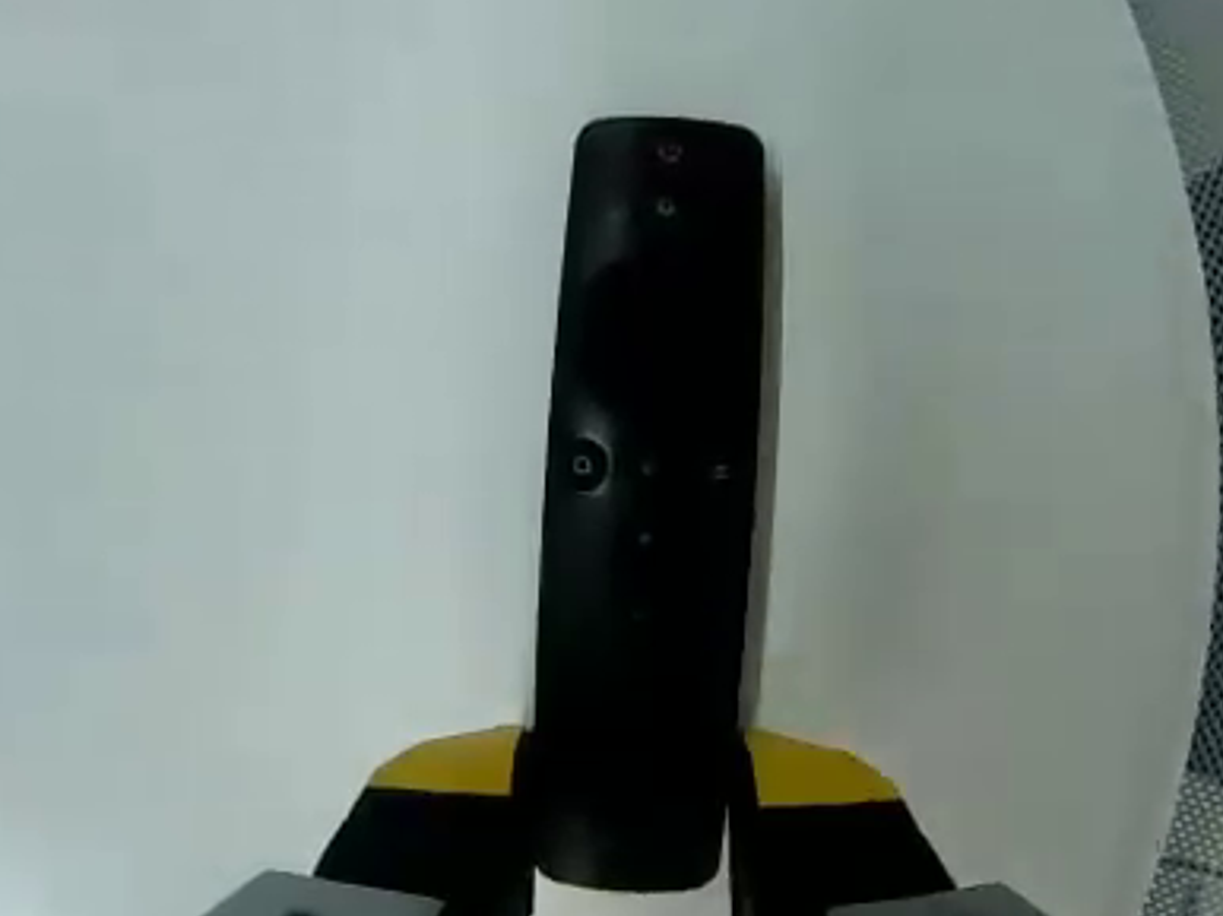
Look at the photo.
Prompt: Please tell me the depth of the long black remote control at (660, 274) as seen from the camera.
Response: 4.5 in.

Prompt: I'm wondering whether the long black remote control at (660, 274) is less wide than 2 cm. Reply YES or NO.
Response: NO.

